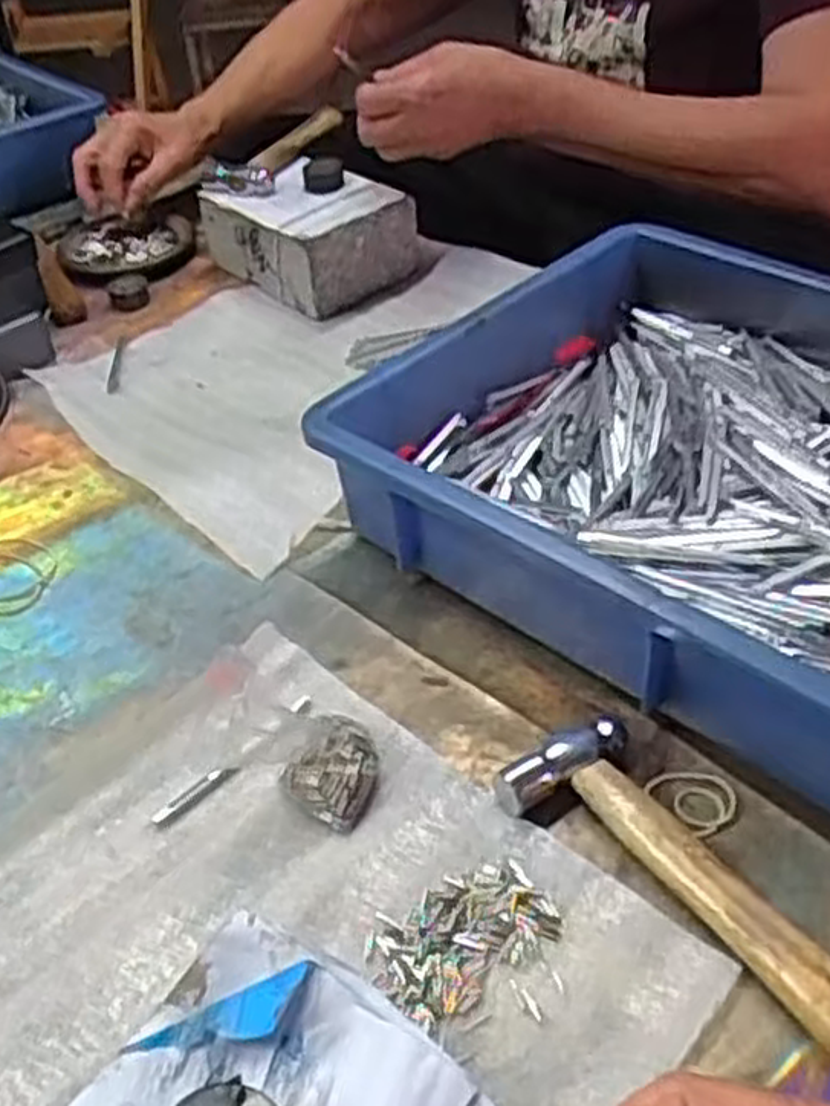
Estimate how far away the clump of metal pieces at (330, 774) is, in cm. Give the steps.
Endpoints: (359, 724), (307, 816)
Real span ~ 4.5 cm
Span in pixels = sqrt((359 - 307)**2 + (816 - 724)**2) = 106 px
Focal length ~ 1100 px
Distance = focal length * real span / span in pixels = 1100 * 4.5 / 106 = 46.7 cm
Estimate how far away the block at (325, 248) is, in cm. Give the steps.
Endpoints: (201, 238), (425, 239)
Real span ~ 17.3 cm
Span in pixels = sqrt((425 - 201)**2 + (239 - 238)**2) = 224 px
Distance = focal length * real span / span in pixels = 1100 * 17.3 / 224 = 85.0 cm
